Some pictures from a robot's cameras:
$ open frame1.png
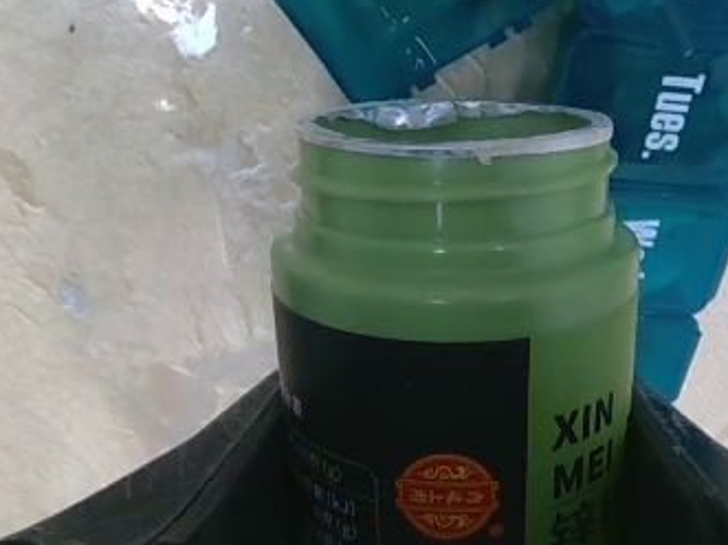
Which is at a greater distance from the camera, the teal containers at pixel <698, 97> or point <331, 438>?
Measured from the camera, the farther of the teal containers at pixel <698, 97> and point <331, 438> is the teal containers at pixel <698, 97>.
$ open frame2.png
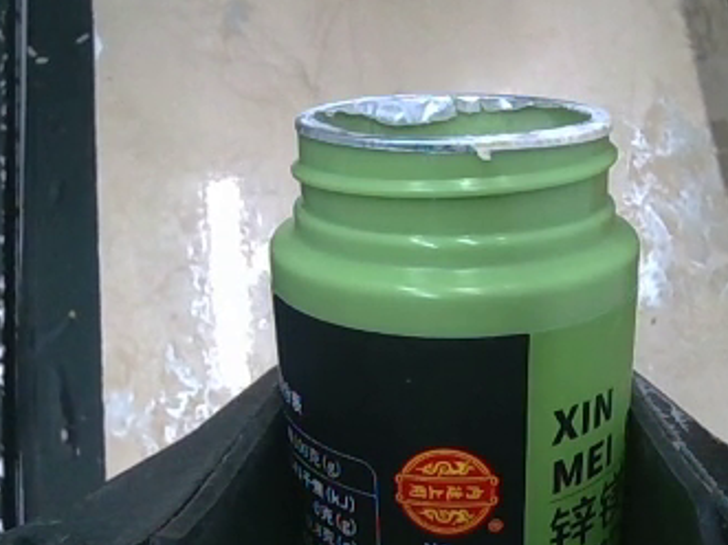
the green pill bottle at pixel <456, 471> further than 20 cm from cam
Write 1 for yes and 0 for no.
0
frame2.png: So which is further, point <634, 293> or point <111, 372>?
Of point <634, 293> and point <111, 372>, the one with the larger depth is point <111, 372>.
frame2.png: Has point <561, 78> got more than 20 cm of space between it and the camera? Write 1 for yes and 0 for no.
1
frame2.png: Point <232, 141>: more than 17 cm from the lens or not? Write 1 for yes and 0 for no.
1
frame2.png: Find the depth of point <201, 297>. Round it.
The distance between the lens and point <201, 297> is 39 cm.
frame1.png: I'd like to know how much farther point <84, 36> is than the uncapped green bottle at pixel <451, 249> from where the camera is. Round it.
Behind the uncapped green bottle at pixel <451, 249>, at a greater camera distance, sits point <84, 36>, by 7 cm.
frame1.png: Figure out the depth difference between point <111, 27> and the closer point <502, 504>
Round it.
The distance from the camera to point <111, 27> exceeds that to point <502, 504> by 6 cm.
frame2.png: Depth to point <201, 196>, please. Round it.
Looking through the camera, point <201, 196> is about 41 cm away.
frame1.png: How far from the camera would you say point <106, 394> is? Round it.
Seen from the camera, point <106, 394> lies at a depth of 21 cm.
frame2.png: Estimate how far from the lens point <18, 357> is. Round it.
The camera sees point <18, 357> at a depth of 40 cm.
